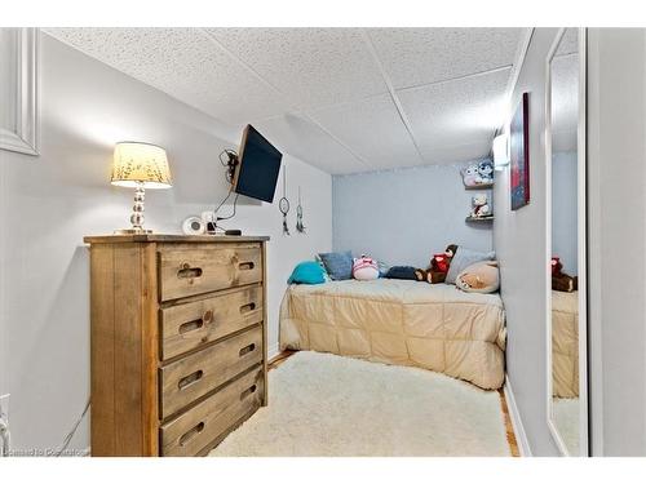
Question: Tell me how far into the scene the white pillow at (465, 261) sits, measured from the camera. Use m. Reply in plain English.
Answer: Roughly 3.30 m from the viewpoint.

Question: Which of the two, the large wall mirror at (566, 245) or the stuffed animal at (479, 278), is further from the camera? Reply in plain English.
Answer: The stuffed animal is the farther one.

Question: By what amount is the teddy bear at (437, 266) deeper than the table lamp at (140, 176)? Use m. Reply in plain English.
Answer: It's 1.81 m deeper.

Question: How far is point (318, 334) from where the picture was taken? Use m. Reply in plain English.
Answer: The camera is 3.13 m from point (318, 334).

